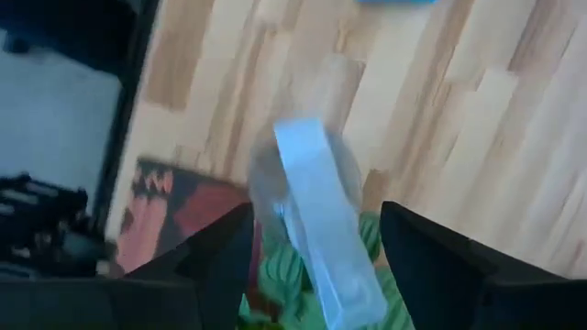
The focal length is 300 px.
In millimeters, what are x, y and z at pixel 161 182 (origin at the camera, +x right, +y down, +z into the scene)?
(-137, 17, 308)

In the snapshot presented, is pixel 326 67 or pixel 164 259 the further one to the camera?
pixel 326 67

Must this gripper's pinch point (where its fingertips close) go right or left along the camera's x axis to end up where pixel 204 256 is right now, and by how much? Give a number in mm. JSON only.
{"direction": "left", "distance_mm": 30}

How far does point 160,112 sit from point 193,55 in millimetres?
69

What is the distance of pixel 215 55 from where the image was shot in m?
0.307

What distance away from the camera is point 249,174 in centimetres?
32.6

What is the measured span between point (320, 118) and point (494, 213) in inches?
9.49

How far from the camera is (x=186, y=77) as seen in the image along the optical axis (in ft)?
1.008

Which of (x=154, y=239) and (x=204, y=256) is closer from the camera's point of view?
(x=204, y=256)

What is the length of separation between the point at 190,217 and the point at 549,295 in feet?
1.023

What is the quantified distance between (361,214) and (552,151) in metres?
0.245

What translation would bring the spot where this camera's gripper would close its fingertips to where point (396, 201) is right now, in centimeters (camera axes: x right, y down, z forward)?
(10.8, 2.1, 23.3)

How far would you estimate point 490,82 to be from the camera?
1.097 ft

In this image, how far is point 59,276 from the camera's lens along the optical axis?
0.296m

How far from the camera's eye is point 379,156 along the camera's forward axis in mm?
334

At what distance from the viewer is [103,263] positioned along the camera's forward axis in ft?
1.009

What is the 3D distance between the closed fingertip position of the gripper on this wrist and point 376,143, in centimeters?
24.1

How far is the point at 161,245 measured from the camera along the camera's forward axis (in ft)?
1.031

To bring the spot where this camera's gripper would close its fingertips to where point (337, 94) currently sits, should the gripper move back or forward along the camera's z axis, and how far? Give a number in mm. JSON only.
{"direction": "forward", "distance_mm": 214}

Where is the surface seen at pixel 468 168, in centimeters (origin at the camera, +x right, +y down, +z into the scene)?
(20.4, 0.2, 34.5)

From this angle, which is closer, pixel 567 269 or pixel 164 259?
pixel 164 259

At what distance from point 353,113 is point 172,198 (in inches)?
8.41

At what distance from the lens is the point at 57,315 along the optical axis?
0.034 metres

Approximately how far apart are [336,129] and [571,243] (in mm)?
336

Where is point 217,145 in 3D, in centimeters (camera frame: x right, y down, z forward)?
(-8.1, -2.3, 31.9)
